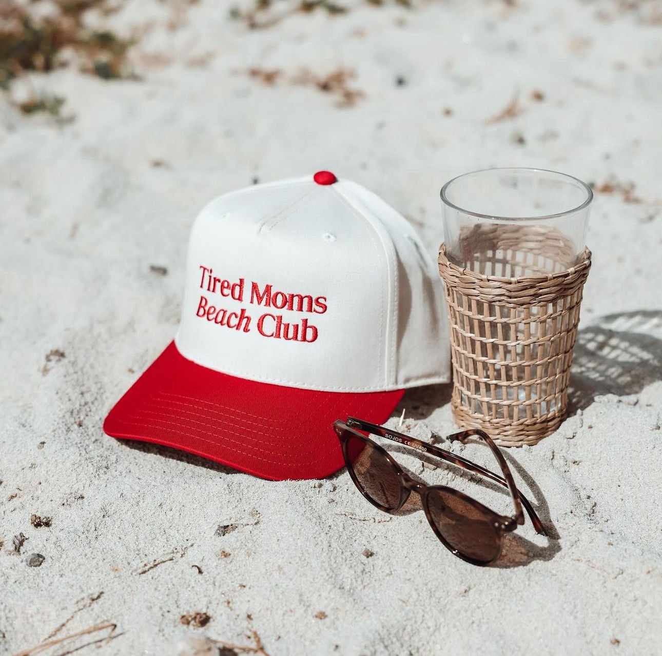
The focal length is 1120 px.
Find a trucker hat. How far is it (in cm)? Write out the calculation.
Location: (291, 330)
Edges: (164, 444), (405, 219)
Size in pixels = sqrt((405 - 164)^2 + (444 - 219)^2) = 330 px
Real size ≈ 19.9 cm
Depth = focal length * real size / size in pixels = 1120 * 19.9 / 330 = 67.5 cm
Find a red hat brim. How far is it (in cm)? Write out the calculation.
Location: (241, 418)
Edges: (116, 405), (384, 421)
Size in pixels = sqrt((384 - 116)^2 + (421 - 405)^2) = 268 px
Real size ≈ 15.9 cm
Depth = focal length * real size / size in pixels = 1120 * 15.9 / 268 = 66.4 cm
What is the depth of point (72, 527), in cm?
62.8
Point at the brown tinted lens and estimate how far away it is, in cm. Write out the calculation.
Location: (463, 526)
Edges: (429, 493), (495, 557)
Size in pixels = sqrt((495 - 429)^2 + (557 - 493)^2) = 92 px
Real size ≈ 4.9 cm
Depth = focal length * real size / size in pixels = 1120 * 4.9 / 92 = 59.7 cm
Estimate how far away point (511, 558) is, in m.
0.60
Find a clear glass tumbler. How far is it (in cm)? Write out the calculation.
Location: (512, 297)
Edges: (508, 444), (516, 170)
Size in pixels = sqrt((516 - 508)^2 + (444 - 170)^2) = 274 px
Real size ≈ 15.9 cm
Depth = focal length * real size / size in pixels = 1120 * 15.9 / 274 = 65.0 cm
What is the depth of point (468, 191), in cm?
66.9
